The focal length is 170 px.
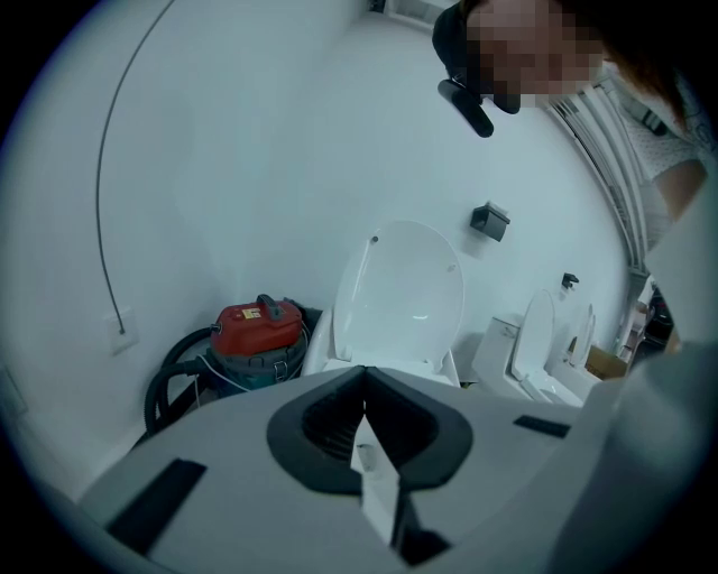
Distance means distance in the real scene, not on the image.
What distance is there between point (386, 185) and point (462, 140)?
0.543 metres

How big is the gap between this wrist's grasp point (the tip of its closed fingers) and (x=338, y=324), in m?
0.320

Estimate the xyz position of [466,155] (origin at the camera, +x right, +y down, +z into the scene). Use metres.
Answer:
(0.562, -0.697, 0.685)

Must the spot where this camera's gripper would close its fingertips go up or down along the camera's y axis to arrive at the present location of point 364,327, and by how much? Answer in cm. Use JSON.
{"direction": "down", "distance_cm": 6.0}

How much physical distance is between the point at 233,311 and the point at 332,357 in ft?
1.148

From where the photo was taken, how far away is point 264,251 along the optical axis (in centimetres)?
73.9

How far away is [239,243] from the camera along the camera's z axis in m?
0.691

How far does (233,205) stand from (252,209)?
0.113 meters

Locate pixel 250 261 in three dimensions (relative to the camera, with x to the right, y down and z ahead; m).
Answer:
(-0.539, -0.117, 0.743)

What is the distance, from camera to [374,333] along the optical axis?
1.473 ft

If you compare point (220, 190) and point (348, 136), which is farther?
point (348, 136)

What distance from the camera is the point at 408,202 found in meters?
0.731

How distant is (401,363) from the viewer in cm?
42.9

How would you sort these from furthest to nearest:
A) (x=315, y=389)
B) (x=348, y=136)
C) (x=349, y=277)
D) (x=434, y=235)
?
(x=348, y=136) > (x=434, y=235) > (x=349, y=277) > (x=315, y=389)

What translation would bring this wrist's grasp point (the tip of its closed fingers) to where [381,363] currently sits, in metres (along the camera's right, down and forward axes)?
(0.047, 0.150, 0.304)

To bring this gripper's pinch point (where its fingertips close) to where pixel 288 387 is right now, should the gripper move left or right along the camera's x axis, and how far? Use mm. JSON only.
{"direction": "left", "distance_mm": 46}

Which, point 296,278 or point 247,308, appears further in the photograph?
point 296,278

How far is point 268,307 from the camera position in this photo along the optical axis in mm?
484

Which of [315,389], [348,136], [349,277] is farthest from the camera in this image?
[348,136]

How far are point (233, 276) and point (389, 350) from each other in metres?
0.755

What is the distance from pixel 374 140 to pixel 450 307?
2.648ft

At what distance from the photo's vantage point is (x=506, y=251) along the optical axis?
2.640 feet

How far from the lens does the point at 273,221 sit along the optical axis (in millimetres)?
715

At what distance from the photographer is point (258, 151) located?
0.626 m

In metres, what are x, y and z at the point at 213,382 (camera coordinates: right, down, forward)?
(-0.530, 0.353, 0.447)

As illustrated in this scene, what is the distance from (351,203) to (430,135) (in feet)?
1.851

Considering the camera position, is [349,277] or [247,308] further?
[247,308]
